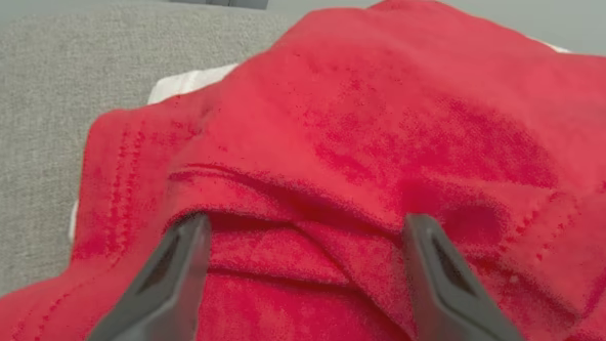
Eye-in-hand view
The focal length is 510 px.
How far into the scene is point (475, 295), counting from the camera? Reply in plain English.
The distance from the camera to point (475, 295) is 3.3 inches.

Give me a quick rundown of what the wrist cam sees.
A rumpled red cloth with stitched edges fills most of the view, with bits of something white showing from under it. Behind it is a grey woven surface. Two blurry dark gripper fingers poke in from the bottom.

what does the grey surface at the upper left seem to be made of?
Woven fabric

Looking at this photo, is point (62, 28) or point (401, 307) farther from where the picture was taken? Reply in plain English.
Between point (62, 28) and point (401, 307), the one lying at greater depth is point (62, 28).

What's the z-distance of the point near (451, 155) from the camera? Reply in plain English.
The point near (451, 155) has a depth from the camera of 4.5 inches.

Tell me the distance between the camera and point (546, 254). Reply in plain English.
The camera's distance to point (546, 254) comes out to 3.9 inches.

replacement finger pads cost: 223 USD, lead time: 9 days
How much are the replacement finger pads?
The replacement finger pads cost 223 USD.

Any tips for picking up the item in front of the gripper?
It's soft and limp, so pinch a raised fold between the fingers and lift slowly.

